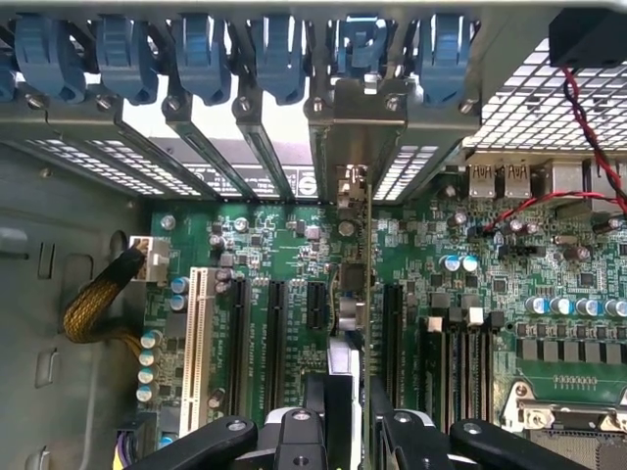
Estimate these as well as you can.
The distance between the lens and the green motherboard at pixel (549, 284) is 20.5 cm.
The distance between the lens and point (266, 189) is 19.4 cm.
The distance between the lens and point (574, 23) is 7.9 cm.
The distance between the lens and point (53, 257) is 15.4 cm.
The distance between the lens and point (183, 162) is 15.2 cm.
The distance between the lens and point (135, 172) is 16.4 cm.
